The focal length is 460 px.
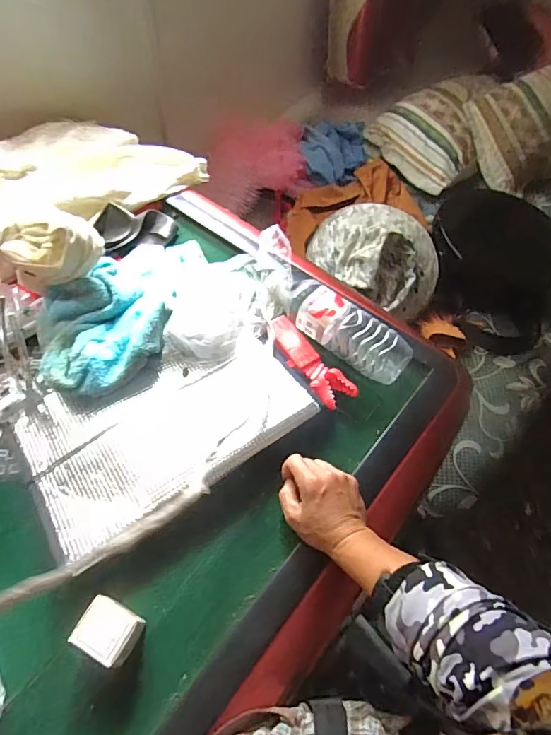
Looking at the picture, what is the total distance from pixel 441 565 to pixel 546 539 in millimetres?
1044

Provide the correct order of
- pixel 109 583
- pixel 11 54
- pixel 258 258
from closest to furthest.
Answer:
1. pixel 109 583
2. pixel 258 258
3. pixel 11 54

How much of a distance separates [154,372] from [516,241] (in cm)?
97.3

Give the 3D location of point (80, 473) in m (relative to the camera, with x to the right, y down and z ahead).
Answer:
(-0.224, 0.122, 0.525)

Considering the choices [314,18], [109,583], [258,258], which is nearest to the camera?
[109,583]

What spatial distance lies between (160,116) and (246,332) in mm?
676

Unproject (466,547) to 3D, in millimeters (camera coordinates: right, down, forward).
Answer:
(461, 434, 1101)

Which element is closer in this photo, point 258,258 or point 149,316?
point 149,316

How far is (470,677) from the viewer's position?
31.3 cm

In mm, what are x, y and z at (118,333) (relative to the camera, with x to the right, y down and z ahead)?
(-199, -42, 578)

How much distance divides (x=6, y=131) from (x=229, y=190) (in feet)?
1.68

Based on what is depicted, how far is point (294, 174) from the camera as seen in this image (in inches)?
49.66

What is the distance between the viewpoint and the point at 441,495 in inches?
35.36

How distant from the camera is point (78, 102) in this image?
92.5 cm

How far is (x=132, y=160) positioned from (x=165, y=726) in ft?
2.60

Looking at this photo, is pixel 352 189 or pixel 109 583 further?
pixel 352 189

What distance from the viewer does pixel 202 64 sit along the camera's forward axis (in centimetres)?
105.7

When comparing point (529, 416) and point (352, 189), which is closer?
point (529, 416)

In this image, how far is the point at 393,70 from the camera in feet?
4.46

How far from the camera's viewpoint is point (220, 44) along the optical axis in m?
1.05

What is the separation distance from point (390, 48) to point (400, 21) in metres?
0.06

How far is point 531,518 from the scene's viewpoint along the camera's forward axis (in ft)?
4.09

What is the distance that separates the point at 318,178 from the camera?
127.2 centimetres
